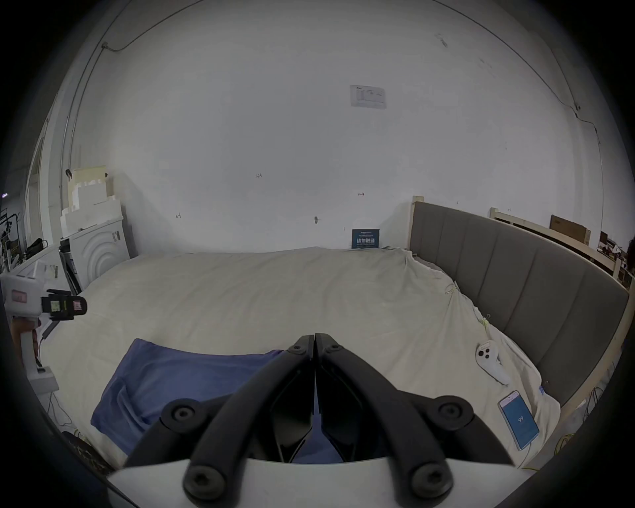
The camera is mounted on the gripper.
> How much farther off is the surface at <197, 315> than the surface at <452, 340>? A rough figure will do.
5 inches
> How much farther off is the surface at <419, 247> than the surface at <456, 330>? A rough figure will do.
21 inches
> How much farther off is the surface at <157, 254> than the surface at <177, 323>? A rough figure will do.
23 inches
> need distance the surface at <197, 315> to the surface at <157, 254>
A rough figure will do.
38 inches
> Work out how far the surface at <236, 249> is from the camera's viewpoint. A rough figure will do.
46 inches
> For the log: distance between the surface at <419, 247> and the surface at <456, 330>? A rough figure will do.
24 inches
